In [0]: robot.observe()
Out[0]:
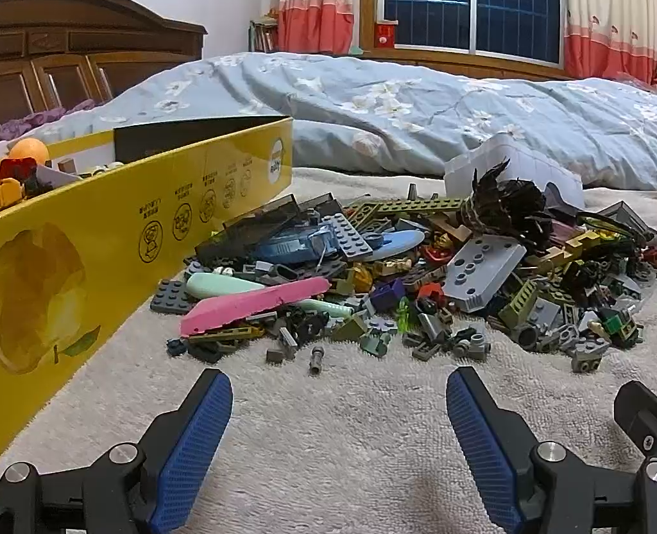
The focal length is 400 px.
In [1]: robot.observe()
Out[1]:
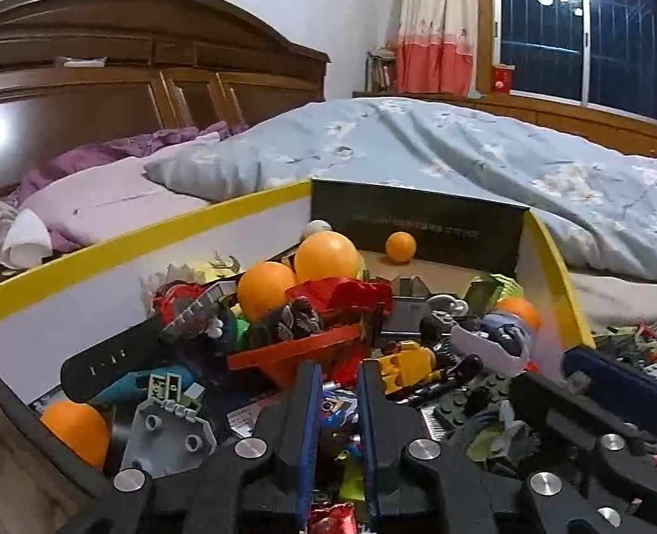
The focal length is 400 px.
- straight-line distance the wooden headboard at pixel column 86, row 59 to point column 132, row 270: 88.4 cm
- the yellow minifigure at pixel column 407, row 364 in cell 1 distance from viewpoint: 15.7 cm
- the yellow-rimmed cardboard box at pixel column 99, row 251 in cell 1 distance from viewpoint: 26.5 cm
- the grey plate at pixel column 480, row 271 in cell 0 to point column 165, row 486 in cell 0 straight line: 20.5 cm
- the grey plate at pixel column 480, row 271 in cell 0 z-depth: 22.4 cm
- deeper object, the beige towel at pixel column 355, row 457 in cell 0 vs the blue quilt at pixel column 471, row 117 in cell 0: the blue quilt
